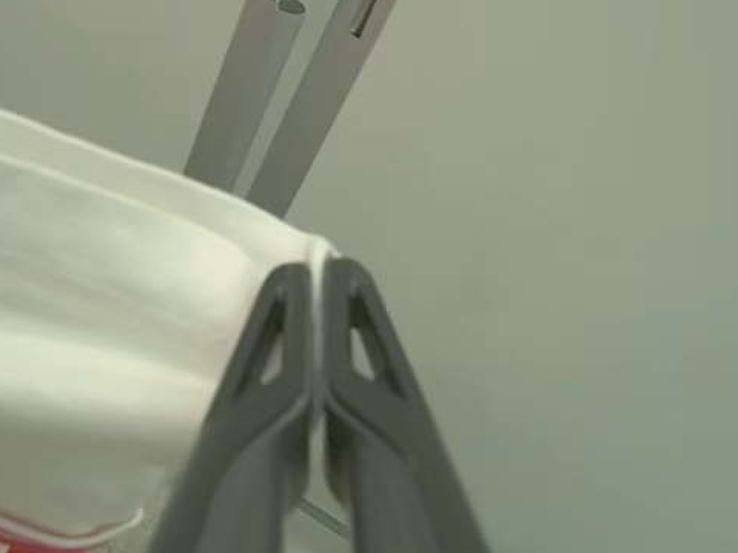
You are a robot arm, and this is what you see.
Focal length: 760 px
- point column 538, row 62 or point column 379, row 221 nearer to camera
- Point column 538, row 62.
- In this picture, how far from the camera is point column 390, row 105?
- About 47.3 centimeters.
- is the camera less than 30 centimeters away from point column 168, row 40
- No.
- Looking at this photo, what's the depth of point column 492, row 207?
- About 50.8 centimeters.
- Judging by depth only, is point column 638, row 510 nearer to the viewer than point column 624, row 237?
- No.
- Straight-line distance, point column 168, row 40 to point column 379, row 221?
- About 18.4 centimeters.
